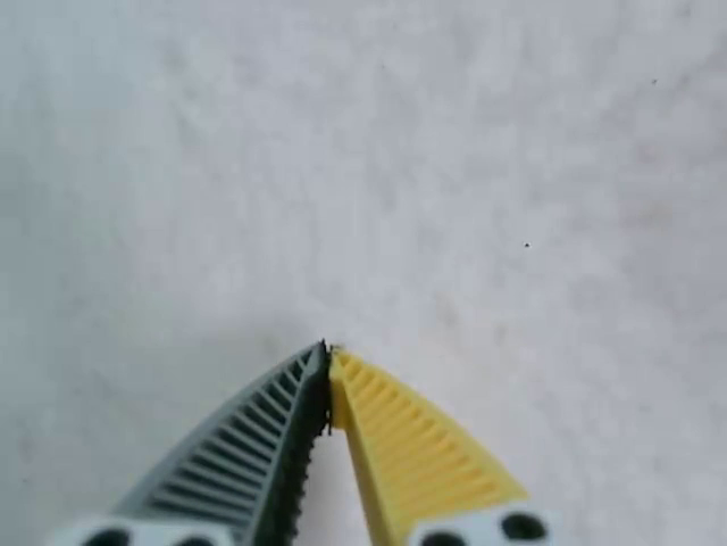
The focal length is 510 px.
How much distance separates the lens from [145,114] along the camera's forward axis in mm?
155

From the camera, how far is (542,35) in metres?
0.153

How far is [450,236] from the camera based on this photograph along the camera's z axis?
0.144 metres

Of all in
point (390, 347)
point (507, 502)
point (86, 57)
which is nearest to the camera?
point (507, 502)

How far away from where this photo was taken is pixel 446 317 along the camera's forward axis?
0.140 meters

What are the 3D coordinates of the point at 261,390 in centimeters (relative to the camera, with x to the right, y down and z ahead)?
(-2.2, 2.4, 10.8)

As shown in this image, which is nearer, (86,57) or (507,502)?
(507,502)

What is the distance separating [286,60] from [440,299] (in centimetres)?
8.6

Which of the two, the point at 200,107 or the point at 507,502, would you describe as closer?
the point at 507,502

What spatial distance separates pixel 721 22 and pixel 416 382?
0.458 feet

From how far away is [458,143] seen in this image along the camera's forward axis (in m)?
0.149

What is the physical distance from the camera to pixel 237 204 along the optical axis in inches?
5.86

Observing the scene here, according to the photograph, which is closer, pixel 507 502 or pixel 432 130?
pixel 507 502

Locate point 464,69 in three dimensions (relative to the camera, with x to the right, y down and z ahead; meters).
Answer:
(0.029, -0.061, 0.153)

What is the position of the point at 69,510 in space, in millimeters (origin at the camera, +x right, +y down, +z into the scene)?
(-78, 62, 136)

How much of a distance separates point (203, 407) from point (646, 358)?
0.389 feet

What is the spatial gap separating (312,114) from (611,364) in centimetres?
10.9

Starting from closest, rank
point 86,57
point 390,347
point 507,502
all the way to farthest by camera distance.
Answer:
point 507,502
point 390,347
point 86,57

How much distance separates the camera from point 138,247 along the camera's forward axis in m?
0.148

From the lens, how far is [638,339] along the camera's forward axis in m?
0.136

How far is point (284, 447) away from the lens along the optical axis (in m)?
0.093

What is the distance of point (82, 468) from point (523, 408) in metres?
0.118

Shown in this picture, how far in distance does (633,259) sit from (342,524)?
0.343ft
